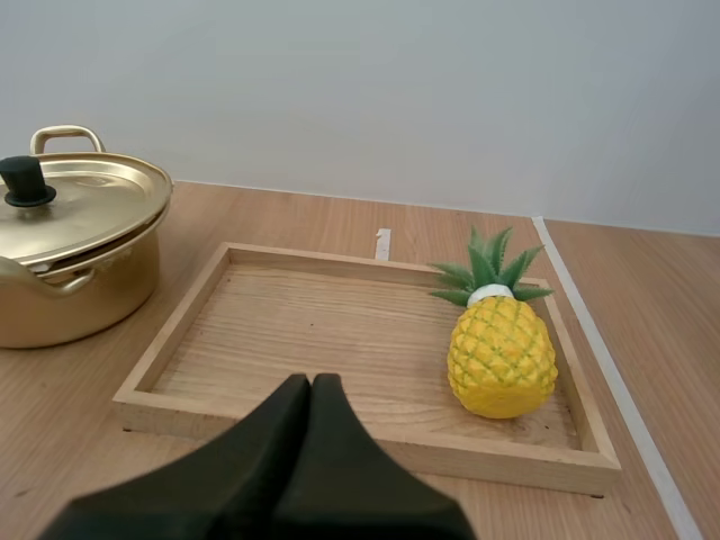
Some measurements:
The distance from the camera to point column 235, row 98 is 0.433 m.
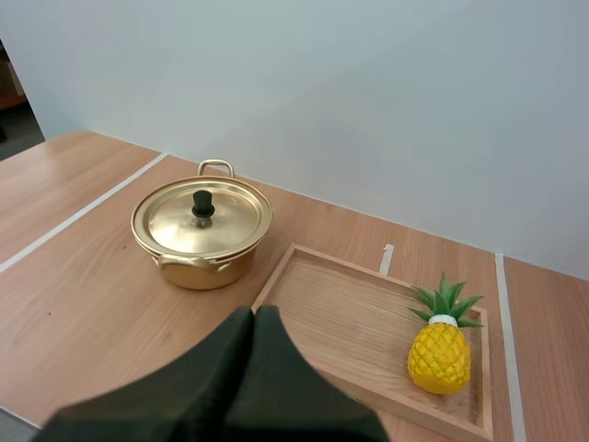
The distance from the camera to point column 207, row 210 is 0.435 m.
